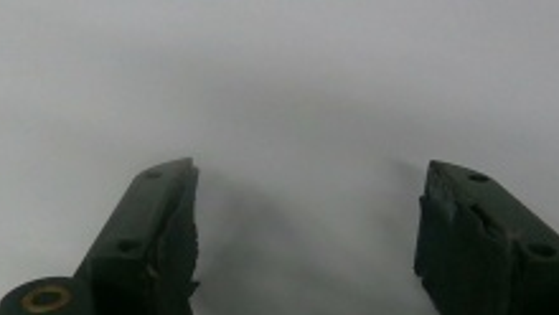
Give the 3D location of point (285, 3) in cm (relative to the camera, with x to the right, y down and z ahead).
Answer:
(0.1, -3.9, 14.2)

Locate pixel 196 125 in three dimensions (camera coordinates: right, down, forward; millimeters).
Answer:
(-19, -7, 127)

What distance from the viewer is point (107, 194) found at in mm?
122

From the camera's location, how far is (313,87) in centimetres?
13.1

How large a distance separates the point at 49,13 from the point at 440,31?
0.099 metres

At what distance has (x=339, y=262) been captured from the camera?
0.368ft

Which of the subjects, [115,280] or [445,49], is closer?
[115,280]

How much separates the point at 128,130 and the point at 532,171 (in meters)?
0.090

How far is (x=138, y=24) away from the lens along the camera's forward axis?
0.140 meters

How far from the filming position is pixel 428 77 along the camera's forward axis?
0.131 m

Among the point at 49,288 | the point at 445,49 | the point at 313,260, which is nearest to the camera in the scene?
the point at 49,288

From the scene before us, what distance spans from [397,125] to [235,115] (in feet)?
0.121

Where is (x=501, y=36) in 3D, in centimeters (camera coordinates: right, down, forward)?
(5.3, -2.9, 13.6)

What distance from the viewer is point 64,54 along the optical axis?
0.447 ft

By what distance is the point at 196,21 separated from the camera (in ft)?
0.459

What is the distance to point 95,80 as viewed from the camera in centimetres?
13.3

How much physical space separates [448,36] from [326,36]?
2.9 centimetres

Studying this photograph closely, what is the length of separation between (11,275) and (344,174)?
7.2 centimetres

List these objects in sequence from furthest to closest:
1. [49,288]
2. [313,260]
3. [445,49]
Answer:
1. [445,49]
2. [313,260]
3. [49,288]

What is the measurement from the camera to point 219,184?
122 mm

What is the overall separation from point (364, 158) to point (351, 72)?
0.90 inches

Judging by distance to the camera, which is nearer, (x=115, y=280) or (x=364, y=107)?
(x=115, y=280)

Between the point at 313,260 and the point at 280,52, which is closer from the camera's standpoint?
the point at 313,260
